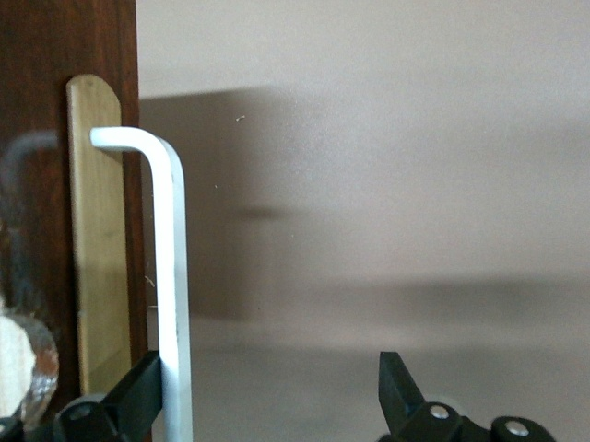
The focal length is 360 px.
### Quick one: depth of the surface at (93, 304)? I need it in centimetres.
About 14.2 centimetres.

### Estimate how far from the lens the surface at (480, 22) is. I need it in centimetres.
About 24.0 centimetres.

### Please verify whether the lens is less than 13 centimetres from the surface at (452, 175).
Nope.

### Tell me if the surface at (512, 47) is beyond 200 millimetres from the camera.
Yep.

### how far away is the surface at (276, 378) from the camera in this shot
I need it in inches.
About 11.0 inches.

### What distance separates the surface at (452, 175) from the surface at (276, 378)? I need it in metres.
About 0.202 metres.

